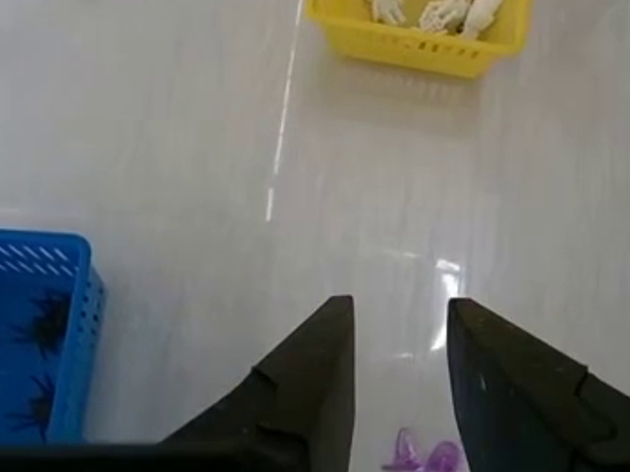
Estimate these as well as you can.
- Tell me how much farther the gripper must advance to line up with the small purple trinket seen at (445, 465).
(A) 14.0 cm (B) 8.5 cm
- A
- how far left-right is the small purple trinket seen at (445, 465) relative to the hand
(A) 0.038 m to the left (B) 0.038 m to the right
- B
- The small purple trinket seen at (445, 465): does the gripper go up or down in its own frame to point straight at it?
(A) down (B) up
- A
